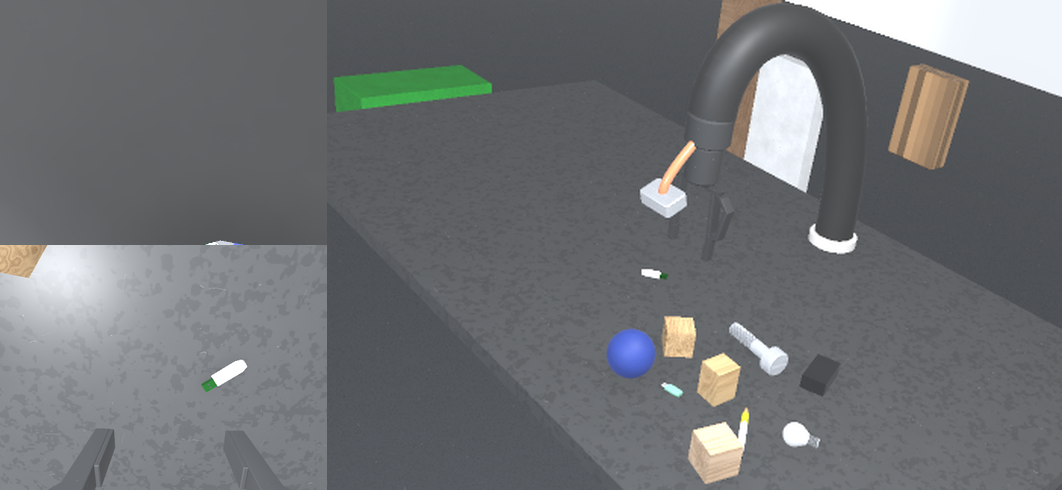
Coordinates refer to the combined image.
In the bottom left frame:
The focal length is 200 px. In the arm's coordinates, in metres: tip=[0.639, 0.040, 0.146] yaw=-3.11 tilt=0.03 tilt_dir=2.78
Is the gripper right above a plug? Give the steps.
Plug: at (224, 375)
Spot straight below the gripper: (165, 387)
Offset right in the picture ≈ 0.053 m
Offset up in the picture ≈ 0.017 m
Picture right, in the arm's axes = (cos(yaw), sin(yaw)) = (cos(-3.11), sin(-3.11)) = (-1.000, -0.032)
Picture up, in the arm's axes = (-sin(yaw), cos(yaw)) = (0.032, -1.000)
Move = offset right · picture right + offset up · picture up = 0.053 · (-1.000, -0.032) + 0.017 · (0.032, -1.000) = (-0.052, -0.019) m
Target = tip + move = (0.639, 0.040) + (-0.052, -0.019) = (0.587, 0.021) m
Length of the move = √((-0.052)² + (-0.019)²) = 0.055 m
Lined up (within 0.02 m)? 0.055 ≥ 0.02, so no
